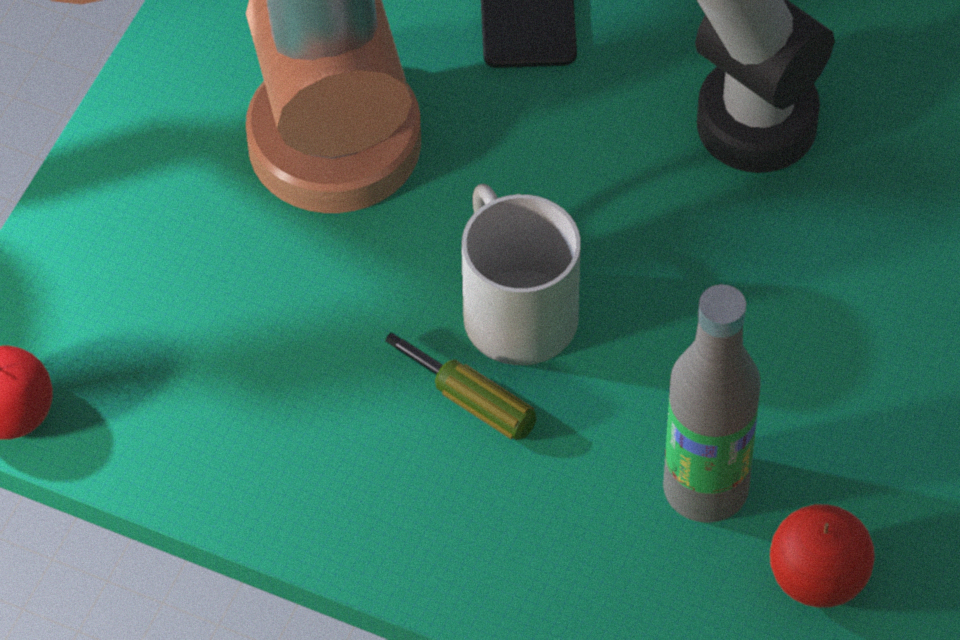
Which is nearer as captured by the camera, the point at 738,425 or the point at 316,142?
the point at 738,425

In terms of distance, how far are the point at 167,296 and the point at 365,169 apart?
17.2cm

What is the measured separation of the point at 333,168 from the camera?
8.302 ft

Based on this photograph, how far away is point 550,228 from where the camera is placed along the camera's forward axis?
2462mm

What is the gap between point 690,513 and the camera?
2.400m

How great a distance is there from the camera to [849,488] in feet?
7.935

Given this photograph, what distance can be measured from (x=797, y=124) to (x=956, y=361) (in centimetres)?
21.7

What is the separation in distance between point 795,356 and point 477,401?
23.5 cm

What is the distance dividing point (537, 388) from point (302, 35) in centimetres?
30.2

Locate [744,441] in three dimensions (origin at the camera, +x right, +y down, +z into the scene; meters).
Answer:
(0.178, 0.082, 2.329)

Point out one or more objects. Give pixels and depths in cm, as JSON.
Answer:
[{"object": "bottle", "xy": [712, 413], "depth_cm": 228.6}, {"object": "screwdriver", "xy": [474, 392], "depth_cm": 243.5}]

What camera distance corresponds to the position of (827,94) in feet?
8.552

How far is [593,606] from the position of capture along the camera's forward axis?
236.9 centimetres

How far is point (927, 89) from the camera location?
2.608m

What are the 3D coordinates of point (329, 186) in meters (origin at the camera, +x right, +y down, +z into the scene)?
(-0.110, -0.098, 2.523)

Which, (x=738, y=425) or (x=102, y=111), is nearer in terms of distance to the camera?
(x=738, y=425)

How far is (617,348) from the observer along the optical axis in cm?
248.4
